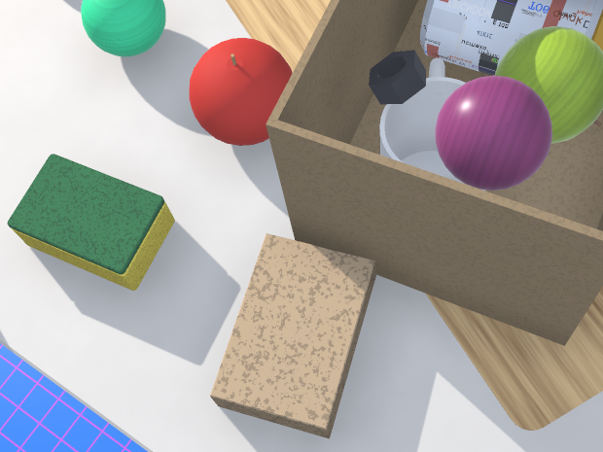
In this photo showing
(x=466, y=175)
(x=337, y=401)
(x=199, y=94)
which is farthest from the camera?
(x=199, y=94)

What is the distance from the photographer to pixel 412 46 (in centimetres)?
69.5

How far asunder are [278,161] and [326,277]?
4.16 inches

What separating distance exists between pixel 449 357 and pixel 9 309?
0.319 metres

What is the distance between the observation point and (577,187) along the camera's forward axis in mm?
631

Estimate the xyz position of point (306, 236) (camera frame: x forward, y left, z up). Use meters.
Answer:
(0.613, -0.004, -0.008)

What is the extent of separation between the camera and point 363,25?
22.87 inches

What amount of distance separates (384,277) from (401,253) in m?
0.057

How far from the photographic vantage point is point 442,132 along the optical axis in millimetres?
498

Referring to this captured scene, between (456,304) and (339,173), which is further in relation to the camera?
(456,304)

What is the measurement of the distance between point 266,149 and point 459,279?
7.61 inches

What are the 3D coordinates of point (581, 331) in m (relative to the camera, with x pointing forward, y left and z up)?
(0.590, -0.190, -0.072)

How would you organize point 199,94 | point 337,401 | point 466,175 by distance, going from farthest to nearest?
point 199,94 → point 337,401 → point 466,175

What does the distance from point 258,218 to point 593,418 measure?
0.888 ft

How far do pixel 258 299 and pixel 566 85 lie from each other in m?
0.242

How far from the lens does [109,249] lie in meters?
0.605

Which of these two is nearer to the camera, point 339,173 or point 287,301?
point 339,173

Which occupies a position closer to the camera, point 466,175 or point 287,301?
point 466,175

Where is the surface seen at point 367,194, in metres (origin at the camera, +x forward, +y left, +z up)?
(0.508, -0.038, 0.018)

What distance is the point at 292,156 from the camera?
1.658 ft

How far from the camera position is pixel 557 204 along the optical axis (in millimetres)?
627

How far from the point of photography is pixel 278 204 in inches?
25.65

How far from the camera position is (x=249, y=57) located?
0.620m
